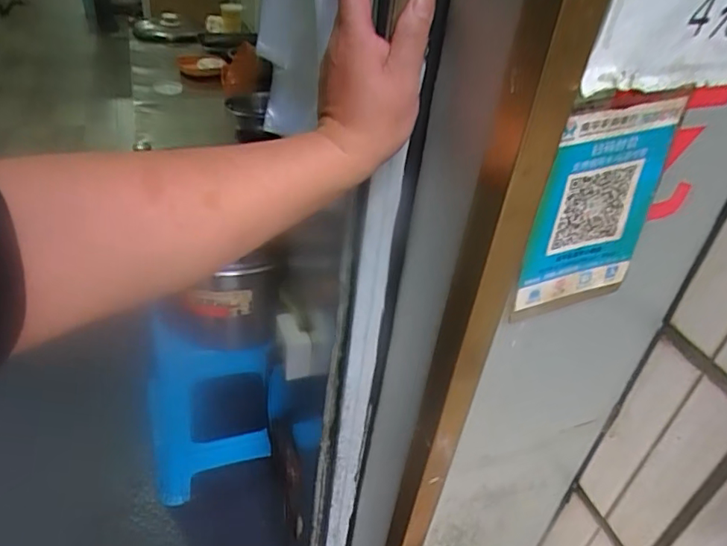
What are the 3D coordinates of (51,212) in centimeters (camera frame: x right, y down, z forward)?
(-16.4, -3.2, 28.5)

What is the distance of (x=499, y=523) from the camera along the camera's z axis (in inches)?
25.25

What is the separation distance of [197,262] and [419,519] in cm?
36.8

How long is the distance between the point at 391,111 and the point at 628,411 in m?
0.42

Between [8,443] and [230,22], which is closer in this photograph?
[8,443]

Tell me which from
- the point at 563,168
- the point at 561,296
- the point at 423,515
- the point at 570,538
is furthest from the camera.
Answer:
the point at 570,538

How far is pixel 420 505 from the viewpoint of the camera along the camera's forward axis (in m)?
0.53

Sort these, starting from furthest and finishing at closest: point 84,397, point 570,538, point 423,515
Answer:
point 84,397
point 570,538
point 423,515

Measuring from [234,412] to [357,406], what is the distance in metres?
0.75

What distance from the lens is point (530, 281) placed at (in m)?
0.40

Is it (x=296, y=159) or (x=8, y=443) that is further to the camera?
(x=8, y=443)

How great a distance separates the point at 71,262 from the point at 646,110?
1.143ft

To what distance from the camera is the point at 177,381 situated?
127.0 cm

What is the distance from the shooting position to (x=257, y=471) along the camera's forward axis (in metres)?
1.33

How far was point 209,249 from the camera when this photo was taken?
0.32 m

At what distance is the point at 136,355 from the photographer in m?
1.27

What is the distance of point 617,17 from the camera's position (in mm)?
295

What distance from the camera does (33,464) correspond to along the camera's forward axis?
134.3cm

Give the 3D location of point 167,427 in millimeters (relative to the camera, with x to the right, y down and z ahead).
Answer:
(-477, 376, 1317)

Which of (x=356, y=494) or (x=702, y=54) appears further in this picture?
(x=356, y=494)

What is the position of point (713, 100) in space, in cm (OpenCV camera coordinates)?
(23.0, -11.3, 37.8)

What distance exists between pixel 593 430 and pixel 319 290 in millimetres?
585

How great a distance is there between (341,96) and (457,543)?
514mm
